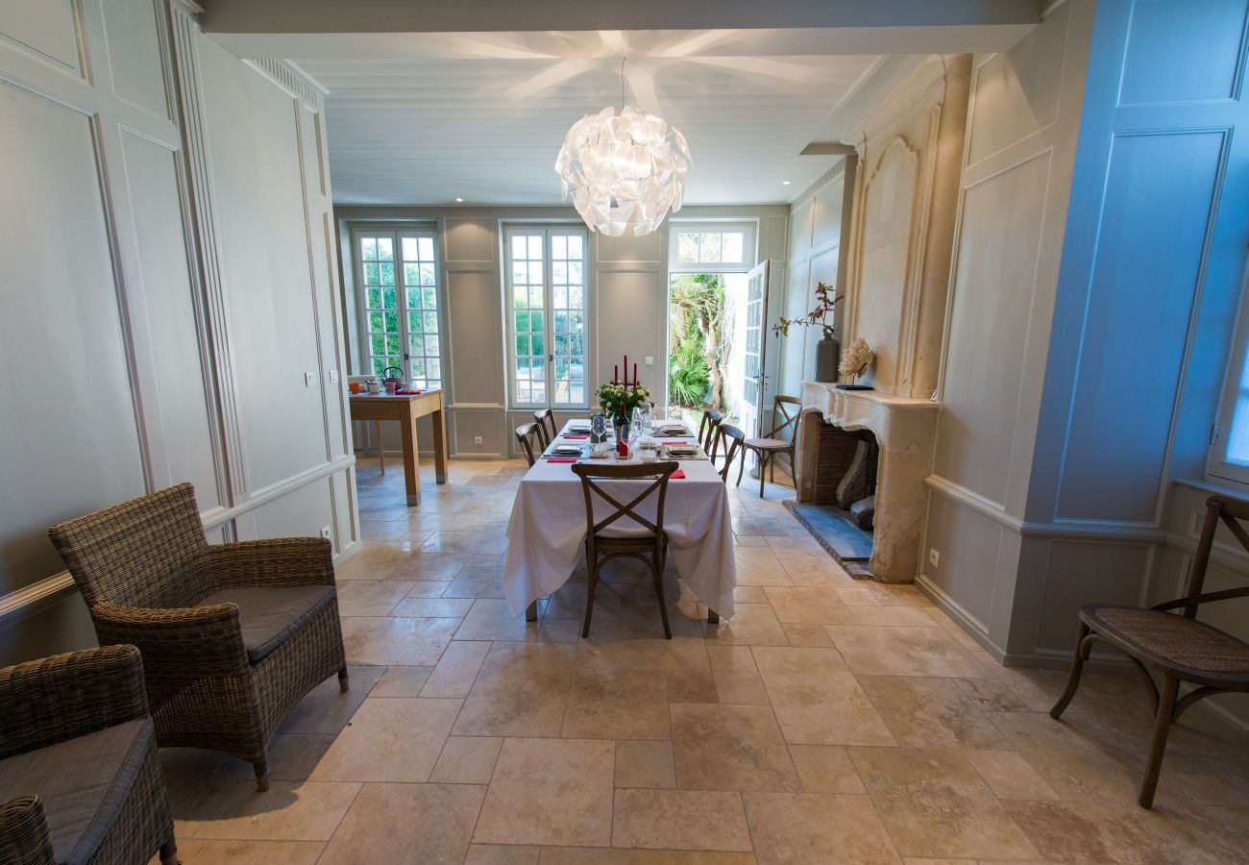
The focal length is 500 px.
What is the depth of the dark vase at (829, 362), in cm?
410.9
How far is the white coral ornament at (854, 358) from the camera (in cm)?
368.6
